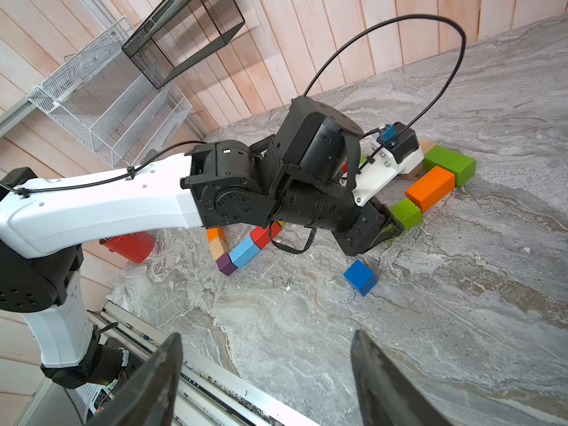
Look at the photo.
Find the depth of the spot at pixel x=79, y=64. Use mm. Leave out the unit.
570
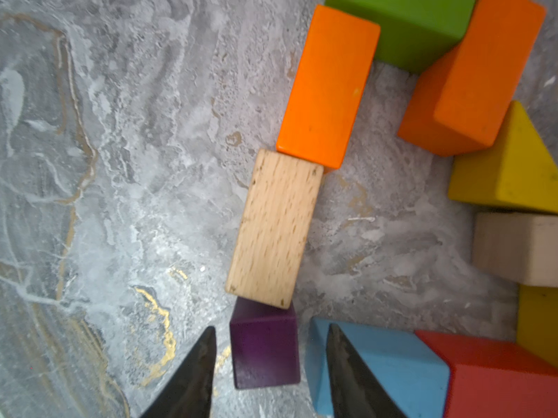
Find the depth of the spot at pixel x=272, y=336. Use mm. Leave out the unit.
98
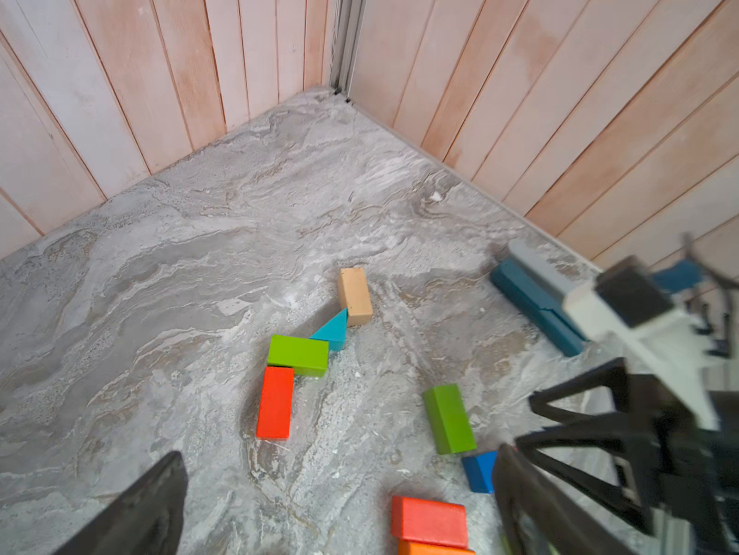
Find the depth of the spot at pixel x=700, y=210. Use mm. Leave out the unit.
501
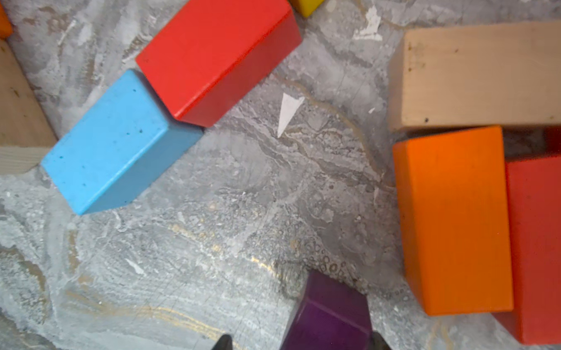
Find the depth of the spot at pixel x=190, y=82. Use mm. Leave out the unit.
113
